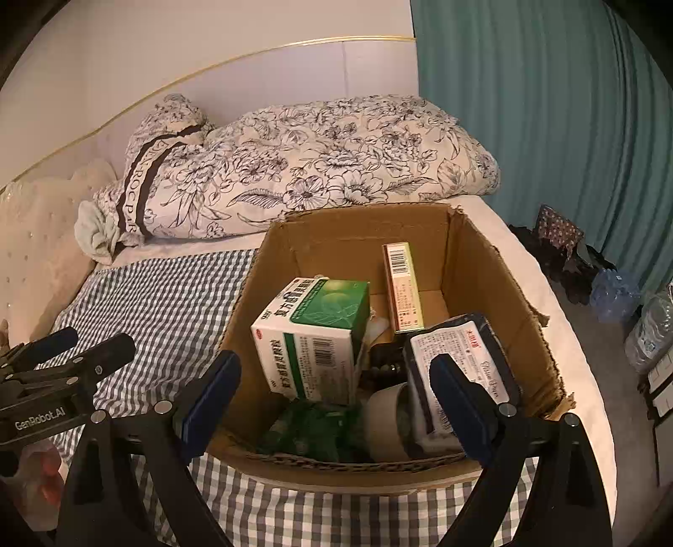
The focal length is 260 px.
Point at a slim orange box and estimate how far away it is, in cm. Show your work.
Location: (402, 286)
Edges: (387, 289), (417, 285)
Size in pixels = √((417 − 387)² + (289 − 285)²) = 30 px
Actual size ≈ 3.3 cm
Depth = focal length × actual size / size in pixels = 260 × 3.3 / 30 = 28.6 cm
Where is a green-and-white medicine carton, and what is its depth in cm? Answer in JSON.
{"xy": [316, 333], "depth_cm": 17.7}
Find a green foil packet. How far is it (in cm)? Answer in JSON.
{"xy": [311, 429], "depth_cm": 17.9}
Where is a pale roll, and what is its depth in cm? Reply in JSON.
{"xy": [387, 417], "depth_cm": 17.4}
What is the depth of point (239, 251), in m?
0.540
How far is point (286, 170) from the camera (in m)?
0.557
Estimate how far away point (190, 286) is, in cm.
47.7
